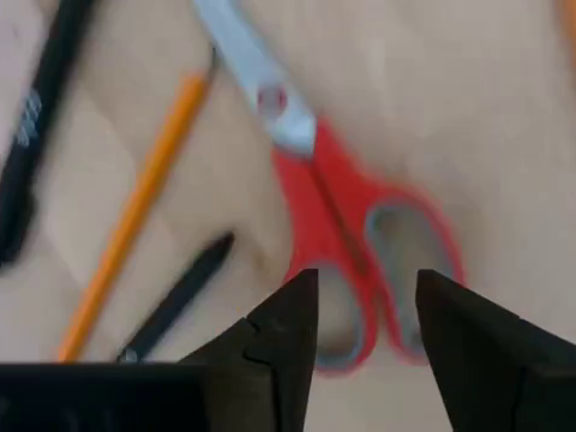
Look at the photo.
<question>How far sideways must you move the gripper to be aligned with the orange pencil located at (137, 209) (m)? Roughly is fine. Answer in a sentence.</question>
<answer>With respect to the gripper tips, the lateral displacement of the orange pencil located at (137, 209) is 0.09 meters left.</answer>
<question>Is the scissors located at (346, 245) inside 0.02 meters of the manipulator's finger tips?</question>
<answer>no</answer>
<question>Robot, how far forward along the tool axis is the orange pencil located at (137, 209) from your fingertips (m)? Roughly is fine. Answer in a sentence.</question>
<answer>Looking down the gripper's axis, the fingertips are behind the orange pencil located at (137, 209) by 0.05 meters.</answer>
